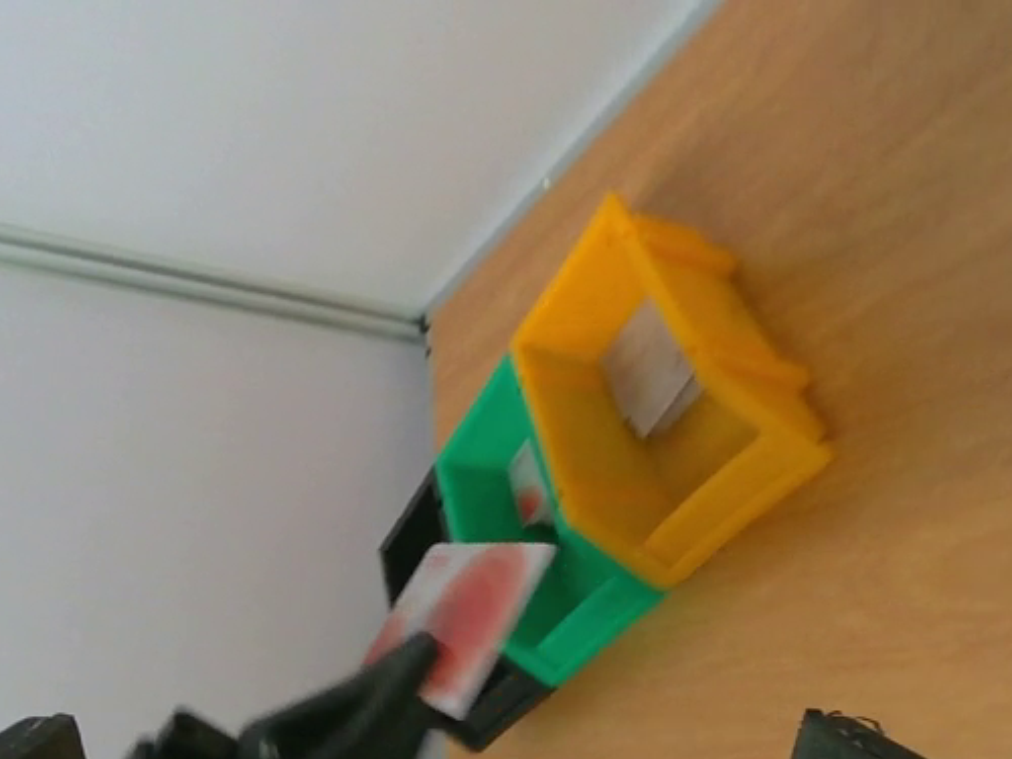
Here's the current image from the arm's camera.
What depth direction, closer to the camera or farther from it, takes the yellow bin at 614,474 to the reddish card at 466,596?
Closer.
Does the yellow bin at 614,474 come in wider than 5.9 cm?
Yes.
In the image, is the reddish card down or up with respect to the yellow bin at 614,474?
Down.
